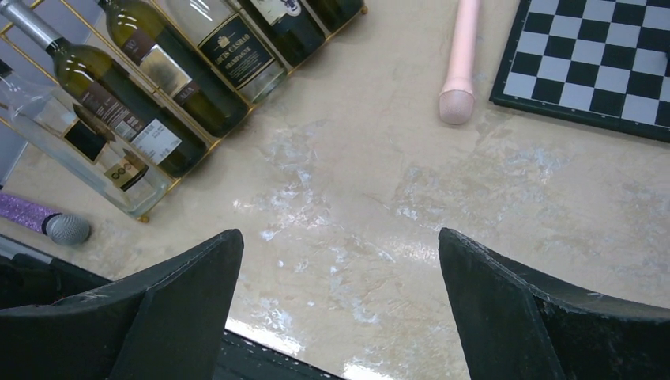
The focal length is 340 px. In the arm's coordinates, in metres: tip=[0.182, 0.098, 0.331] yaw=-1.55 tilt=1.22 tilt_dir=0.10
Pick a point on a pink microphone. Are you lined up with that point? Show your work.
Pink microphone: pixel (457, 98)
Spot straight below the gripper: (394, 309)
Gap right in the image ≈ 0.105 m
Gap up in the image ≈ 0.258 m
Image right, in the arm's axes = (cos(yaw), sin(yaw)) = (cos(-1.55), sin(-1.55)) = (0.021, -1.000)
Image up, in the arm's axes = (-sin(yaw), cos(yaw)) = (1.000, 0.021)
Move = gap right * image right + gap up * image up = 0.105 * (0.021, -1.000) + 0.258 * (1.000, 0.021) = (0.260, -0.100) m
Goal = tip + move = (0.182, 0.098) + (0.260, -0.100) = (0.442, -0.002) m
Length of the move = sqrt(0.260^2 + (-0.100)^2) = 0.279 m
Lined up (within 0.02 m)? 0.279 >= 0.02, so no
